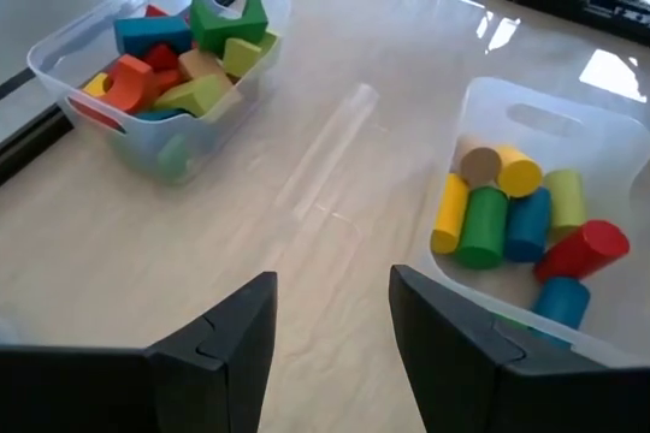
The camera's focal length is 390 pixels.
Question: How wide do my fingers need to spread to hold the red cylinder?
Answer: 0.029 m

